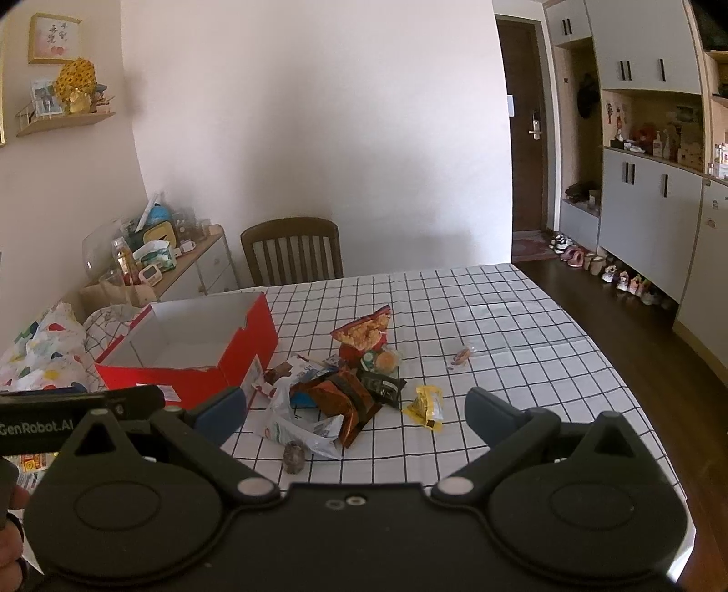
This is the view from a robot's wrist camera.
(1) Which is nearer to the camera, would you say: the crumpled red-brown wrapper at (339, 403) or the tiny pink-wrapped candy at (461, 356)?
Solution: crumpled red-brown wrapper
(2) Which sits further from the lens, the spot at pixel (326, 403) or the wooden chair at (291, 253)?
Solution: wooden chair at (291, 253)
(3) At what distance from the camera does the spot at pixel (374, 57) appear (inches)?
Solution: 40.6
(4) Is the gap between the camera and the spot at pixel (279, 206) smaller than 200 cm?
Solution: yes
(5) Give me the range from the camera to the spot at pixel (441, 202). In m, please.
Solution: 1.330
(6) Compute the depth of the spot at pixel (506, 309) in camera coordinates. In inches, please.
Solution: 24.3
